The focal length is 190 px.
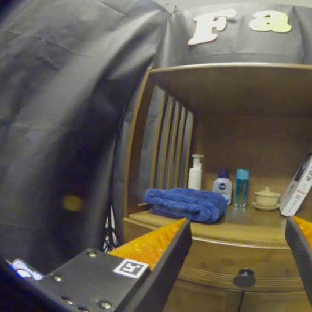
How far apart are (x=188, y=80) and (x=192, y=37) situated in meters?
0.755

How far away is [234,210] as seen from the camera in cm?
49.4

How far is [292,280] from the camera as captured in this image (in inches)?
8.06

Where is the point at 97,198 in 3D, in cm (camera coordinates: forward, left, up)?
(83.4, 29.1, -21.3)

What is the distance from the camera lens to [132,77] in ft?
2.969

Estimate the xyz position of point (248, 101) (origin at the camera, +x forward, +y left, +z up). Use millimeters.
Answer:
(500, -267, 190)

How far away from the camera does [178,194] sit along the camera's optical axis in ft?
1.456

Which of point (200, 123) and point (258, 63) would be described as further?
point (200, 123)

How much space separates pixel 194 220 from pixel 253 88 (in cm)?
39.7

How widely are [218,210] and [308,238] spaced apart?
0.312 m

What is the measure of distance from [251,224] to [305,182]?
187 millimetres

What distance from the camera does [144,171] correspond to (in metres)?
0.873

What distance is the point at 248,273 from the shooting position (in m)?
0.240

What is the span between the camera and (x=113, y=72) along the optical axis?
2.676 feet

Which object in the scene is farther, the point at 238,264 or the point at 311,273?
the point at 238,264

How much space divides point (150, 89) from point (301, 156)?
54.4 cm

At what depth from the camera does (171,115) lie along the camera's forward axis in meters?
0.565

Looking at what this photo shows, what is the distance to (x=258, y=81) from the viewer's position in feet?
1.179

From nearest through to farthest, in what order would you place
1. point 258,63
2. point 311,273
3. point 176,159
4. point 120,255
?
point 311,273
point 120,255
point 258,63
point 176,159

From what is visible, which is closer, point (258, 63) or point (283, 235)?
point (283, 235)

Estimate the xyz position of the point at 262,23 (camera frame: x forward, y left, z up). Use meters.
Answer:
(0.694, -0.486, 0.872)

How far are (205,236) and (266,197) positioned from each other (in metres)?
0.261

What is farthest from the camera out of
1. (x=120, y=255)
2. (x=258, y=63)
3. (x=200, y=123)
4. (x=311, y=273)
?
(x=200, y=123)
